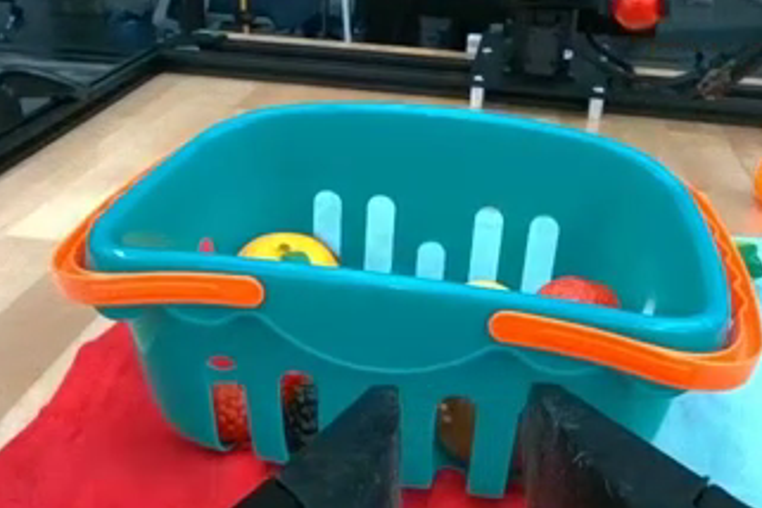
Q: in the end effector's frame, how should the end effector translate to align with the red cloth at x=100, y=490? To center the red cloth at x=100, y=490 on the tool axis, the gripper moves 12.0 centimeters left and 11.1 centimeters down.
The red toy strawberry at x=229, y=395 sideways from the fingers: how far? Laterally, the red toy strawberry at x=229, y=395 lies away from the gripper tips by 7.1 centimeters left.
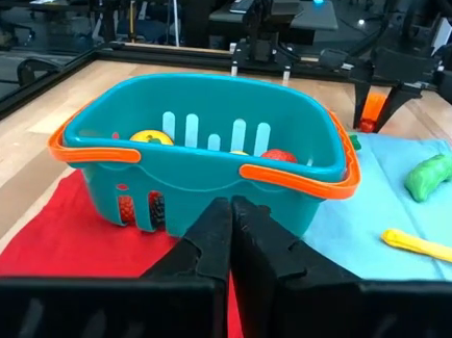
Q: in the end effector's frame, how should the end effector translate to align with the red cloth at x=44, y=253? To center the red cloth at x=44, y=253 on the tool axis, the gripper moves 13.6 centimeters left and 11.3 centimeters down.
